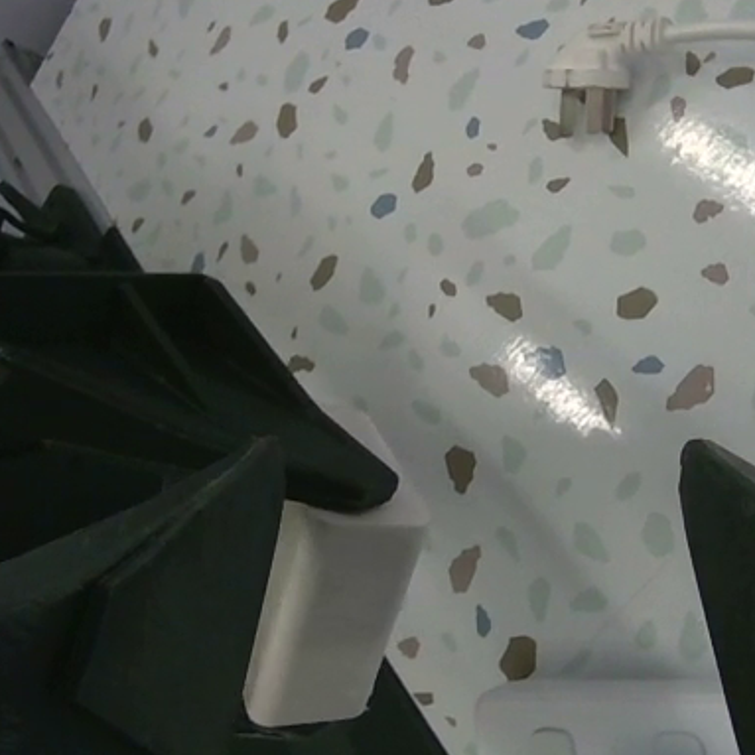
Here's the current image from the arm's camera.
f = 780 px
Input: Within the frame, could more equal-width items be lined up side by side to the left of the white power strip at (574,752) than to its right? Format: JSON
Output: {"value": "yes"}
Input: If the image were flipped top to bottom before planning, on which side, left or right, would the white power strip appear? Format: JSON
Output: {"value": "right"}
